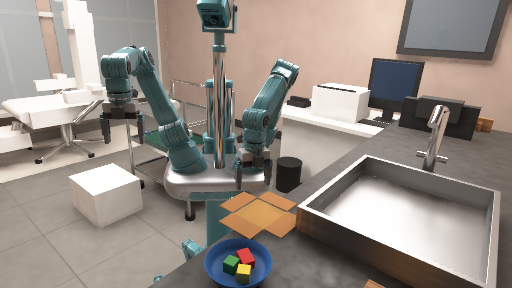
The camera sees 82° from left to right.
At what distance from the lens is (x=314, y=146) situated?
296.7 cm

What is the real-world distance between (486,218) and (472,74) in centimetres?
233.0

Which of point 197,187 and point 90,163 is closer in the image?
point 197,187

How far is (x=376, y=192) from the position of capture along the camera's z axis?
4.100 feet

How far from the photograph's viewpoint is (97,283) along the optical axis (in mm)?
1823

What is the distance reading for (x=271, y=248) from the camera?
895mm

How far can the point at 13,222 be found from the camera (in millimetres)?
2346

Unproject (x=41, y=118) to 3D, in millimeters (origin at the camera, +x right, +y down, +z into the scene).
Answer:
(-2258, -268, 3094)

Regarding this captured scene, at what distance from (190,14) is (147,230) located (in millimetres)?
3985

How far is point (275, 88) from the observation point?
95.3cm

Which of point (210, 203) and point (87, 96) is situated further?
point (87, 96)

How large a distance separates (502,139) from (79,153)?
13.810ft

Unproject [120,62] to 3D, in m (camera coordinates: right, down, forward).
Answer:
(-0.382, -0.230, 0.830)

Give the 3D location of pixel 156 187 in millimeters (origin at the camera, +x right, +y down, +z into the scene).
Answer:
(-1002, 438, 2961)

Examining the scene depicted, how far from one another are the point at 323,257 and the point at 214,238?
96.5 centimetres

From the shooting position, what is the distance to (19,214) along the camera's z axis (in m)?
2.448

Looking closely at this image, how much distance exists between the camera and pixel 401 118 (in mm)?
2197

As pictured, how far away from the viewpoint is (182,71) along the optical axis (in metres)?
5.553

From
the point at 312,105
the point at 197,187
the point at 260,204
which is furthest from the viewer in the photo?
the point at 312,105

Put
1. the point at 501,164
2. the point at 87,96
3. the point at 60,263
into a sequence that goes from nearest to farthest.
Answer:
the point at 501,164
the point at 60,263
the point at 87,96

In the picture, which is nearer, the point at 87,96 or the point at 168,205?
the point at 168,205

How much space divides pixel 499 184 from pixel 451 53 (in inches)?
77.62

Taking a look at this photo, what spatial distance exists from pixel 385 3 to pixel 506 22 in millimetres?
1079
